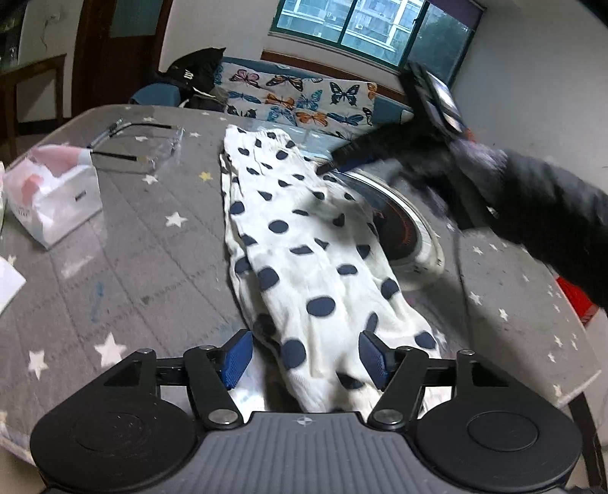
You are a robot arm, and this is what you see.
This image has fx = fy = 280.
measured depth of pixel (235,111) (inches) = 62.0
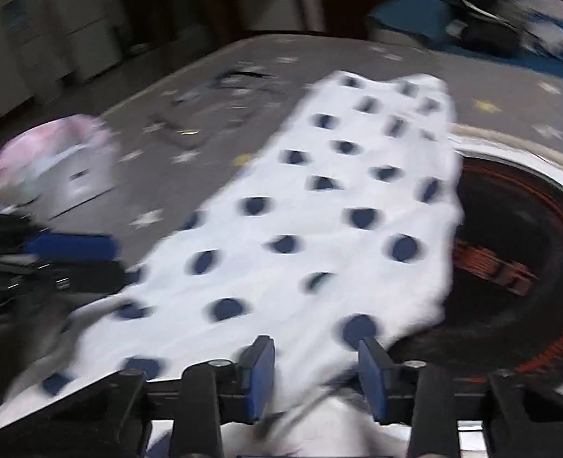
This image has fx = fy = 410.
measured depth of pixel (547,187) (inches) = 10.5
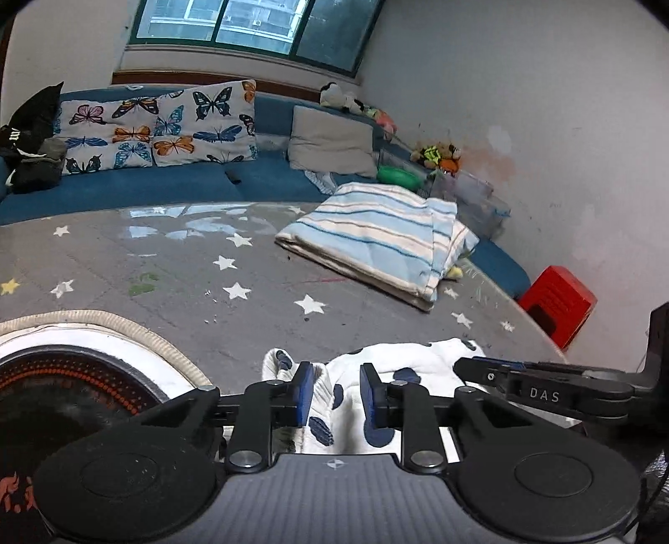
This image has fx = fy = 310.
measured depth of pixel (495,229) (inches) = 62.7
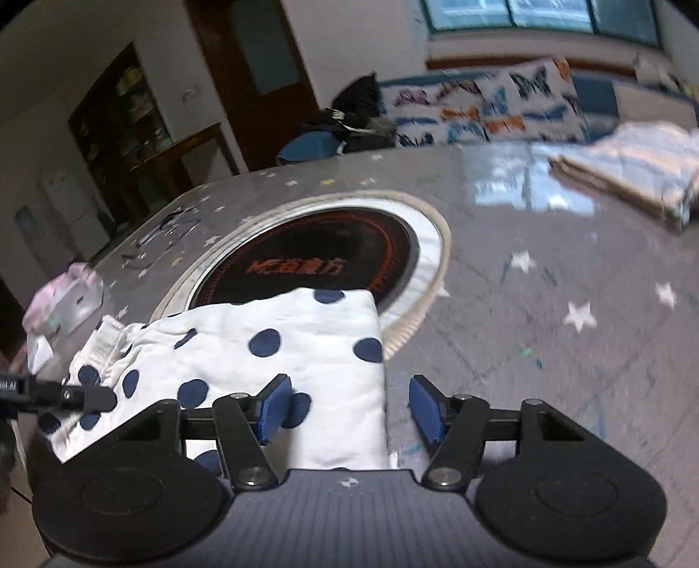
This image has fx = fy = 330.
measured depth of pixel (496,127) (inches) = 56.3
